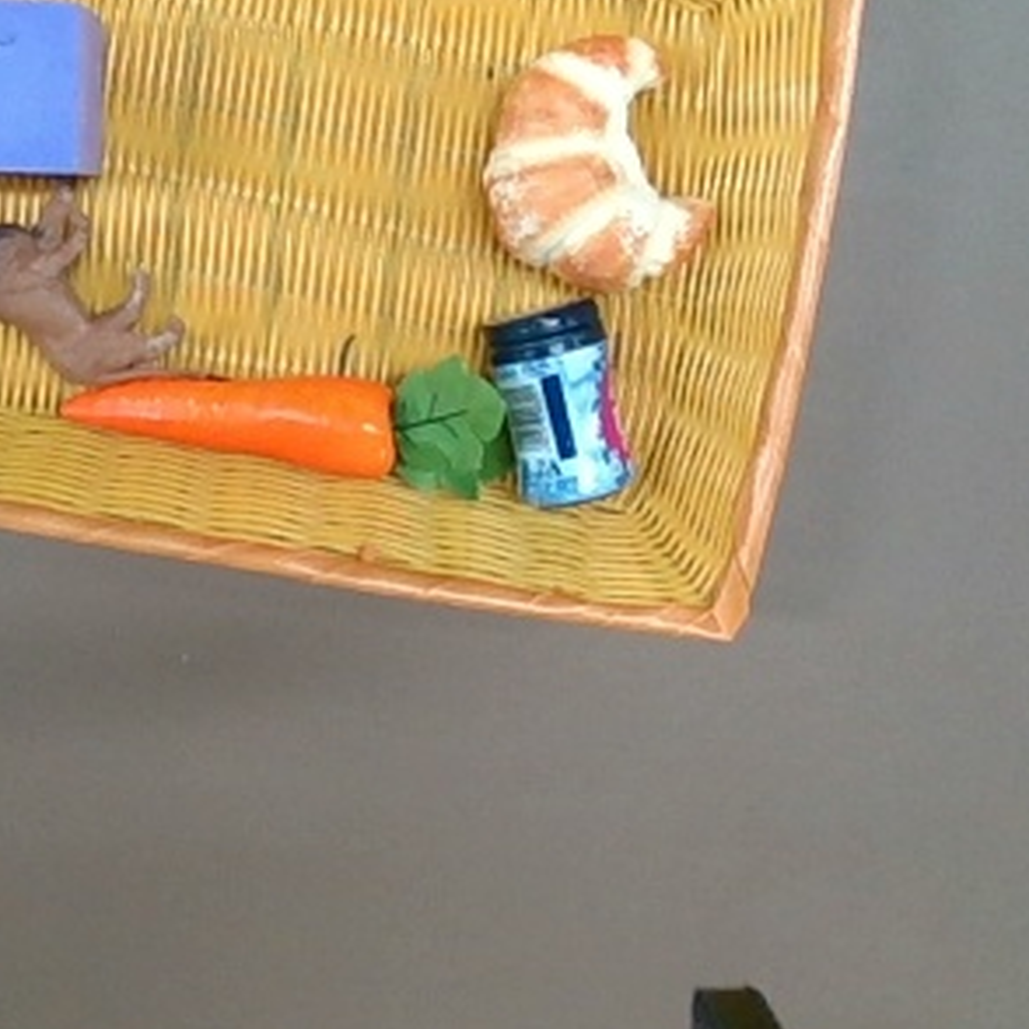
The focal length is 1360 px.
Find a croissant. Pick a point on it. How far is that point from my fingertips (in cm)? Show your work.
Where the fingertips would meet: at (300, 1013), depth ≈ 16.4 cm
Croissant: at (593, 162), depth ≈ 52.1 cm
Ahead = object depth - fingertip depth = 52.1 - 16.4 = 35.7 cm
Right of the fingertips ≈ 8.9 cm
Down from the fingertips ≈ -19.7 cm
Straight-line distance = sqrt(ahead^2 + right^2 + down^2) = sqrt(35.7^2 + 8.9^2 + (-19.7)^2) = 41.7 cm
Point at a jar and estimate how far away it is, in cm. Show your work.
Location: (565, 404)
Edges: (540, 312), (577, 500)
Size in pixels = sqrt((577 - 540)^2 + (500 - 312)^2) = 192 px
Real size ≈ 7.7 cm
Distance = focal length * real size / size in pixels = 1360 * 7.7 / 192 = 54.5 cm
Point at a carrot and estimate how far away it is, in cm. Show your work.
Location: (239, 418)
Edges: (78, 427), (393, 427)
Size in pixels = 393 - 78 = 315 px
Real size ≈ 13.5 cm
Distance = focal length * real size / size in pixels = 1360 * 13.5 / 315 = 58.3 cm
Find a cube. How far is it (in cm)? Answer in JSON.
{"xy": [12, 82], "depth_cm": 50.1}
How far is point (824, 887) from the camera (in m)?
0.623
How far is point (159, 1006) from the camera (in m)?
0.632
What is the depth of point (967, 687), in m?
0.605
